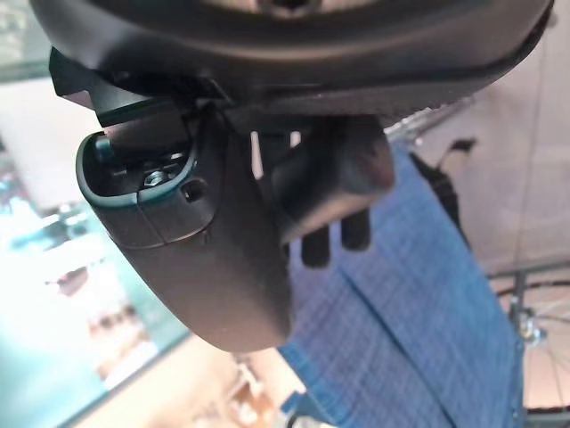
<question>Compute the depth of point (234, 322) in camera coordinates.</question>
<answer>7.7 cm</answer>
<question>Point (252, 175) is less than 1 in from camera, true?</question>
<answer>nope</answer>
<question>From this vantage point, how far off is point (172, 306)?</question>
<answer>6.7 cm</answer>
